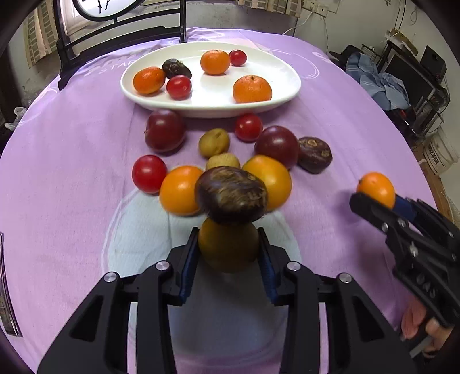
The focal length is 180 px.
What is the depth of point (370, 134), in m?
0.209
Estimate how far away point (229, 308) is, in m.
0.103
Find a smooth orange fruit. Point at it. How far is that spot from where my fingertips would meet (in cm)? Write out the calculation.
Where the fingertips would meet: pixel (226, 235), depth ~ 13.1 cm
Smooth orange fruit: pixel (178, 186), depth ~ 11.4 cm
Forward = object depth - fingertip depth = 11.4 - 13.1 = -1.7 cm
Right of the fingertips ~ -3.2 cm
Down from the fingertips ~ -3.7 cm
Distance = sqrt(forward**2 + right**2 + down**2) = sqrt((-1.7)**2 + (-3.2)**2 + (-3.7)**2) = 5.2 cm
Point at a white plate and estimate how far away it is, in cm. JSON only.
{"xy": [211, 97], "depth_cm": 19.8}
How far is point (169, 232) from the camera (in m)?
0.126
